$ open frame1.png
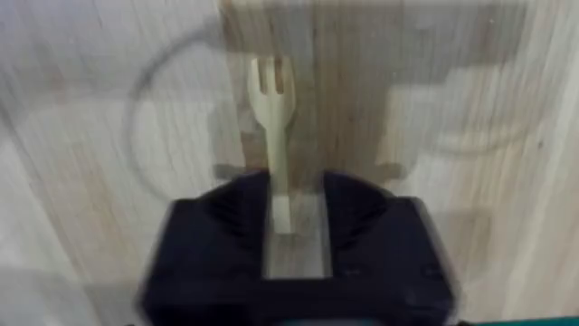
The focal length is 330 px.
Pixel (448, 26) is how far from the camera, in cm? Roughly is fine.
17
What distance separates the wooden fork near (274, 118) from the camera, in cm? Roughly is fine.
18
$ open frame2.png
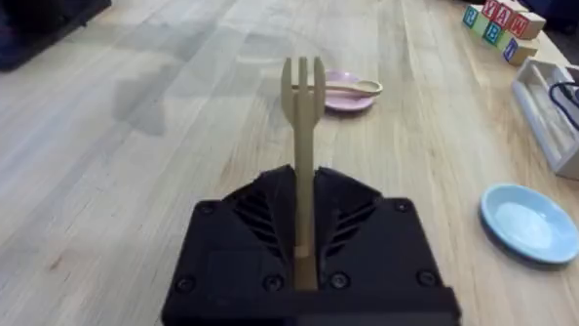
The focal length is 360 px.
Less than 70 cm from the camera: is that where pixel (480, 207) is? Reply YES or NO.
YES
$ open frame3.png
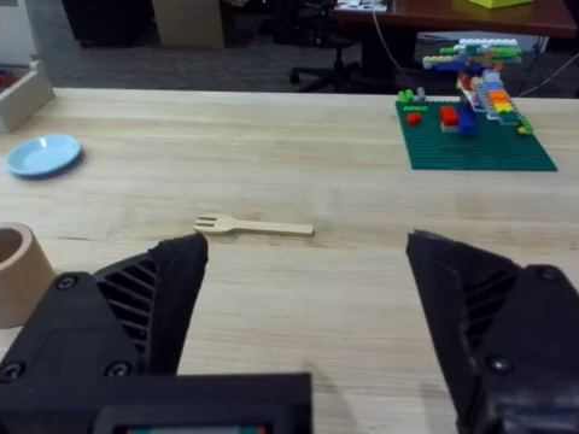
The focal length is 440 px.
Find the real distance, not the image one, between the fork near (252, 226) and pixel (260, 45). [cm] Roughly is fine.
273
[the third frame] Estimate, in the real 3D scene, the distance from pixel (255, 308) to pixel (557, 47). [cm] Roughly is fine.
299
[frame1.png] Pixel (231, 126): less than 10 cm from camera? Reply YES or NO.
NO
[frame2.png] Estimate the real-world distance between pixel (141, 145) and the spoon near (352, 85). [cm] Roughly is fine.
22
